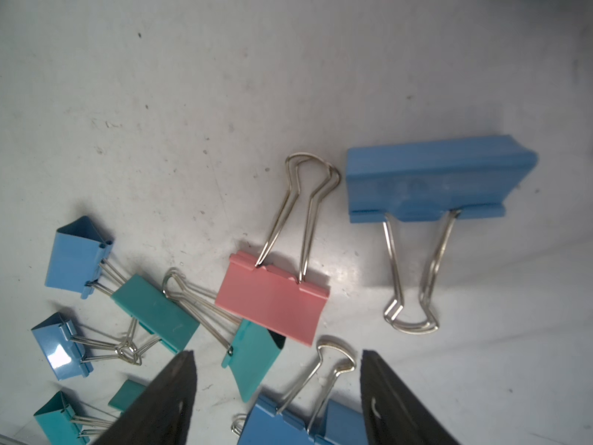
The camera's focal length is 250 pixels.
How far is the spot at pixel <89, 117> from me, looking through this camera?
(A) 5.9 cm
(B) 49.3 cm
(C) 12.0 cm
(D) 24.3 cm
C
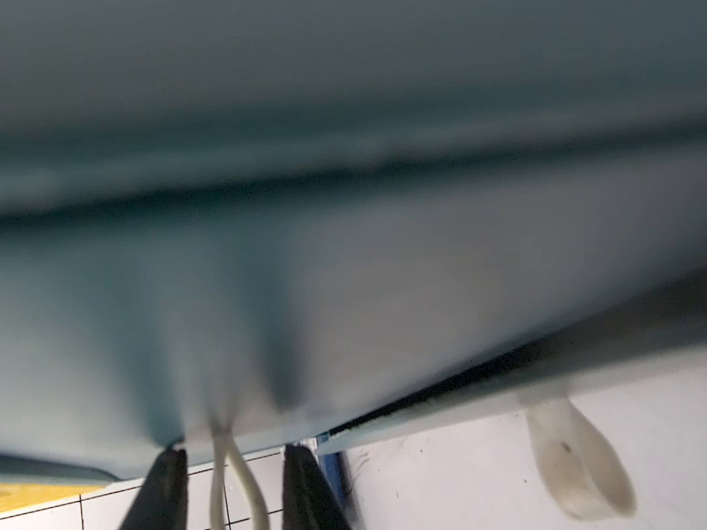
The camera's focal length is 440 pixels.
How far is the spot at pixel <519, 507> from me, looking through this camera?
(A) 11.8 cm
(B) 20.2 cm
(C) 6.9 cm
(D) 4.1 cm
B
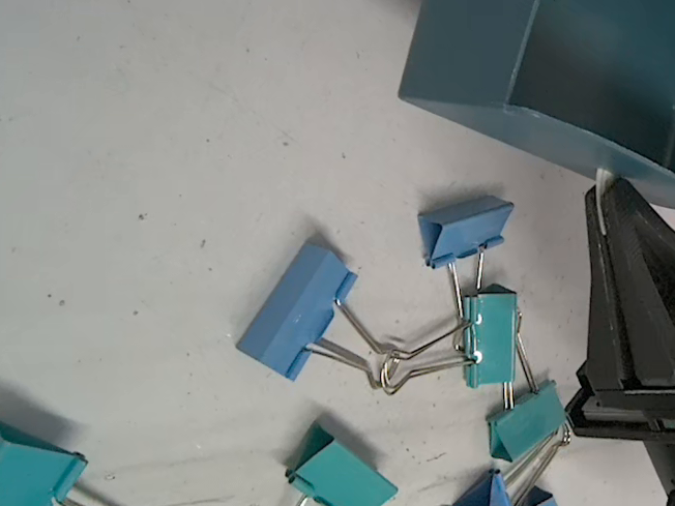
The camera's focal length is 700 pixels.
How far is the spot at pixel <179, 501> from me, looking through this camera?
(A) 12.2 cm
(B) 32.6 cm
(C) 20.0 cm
B
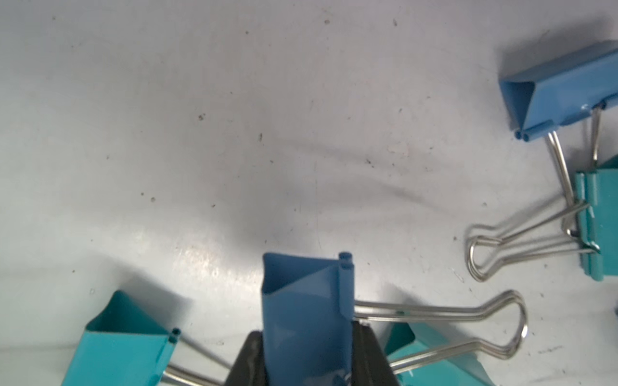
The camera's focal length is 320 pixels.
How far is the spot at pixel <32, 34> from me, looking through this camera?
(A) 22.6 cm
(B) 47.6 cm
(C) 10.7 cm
C
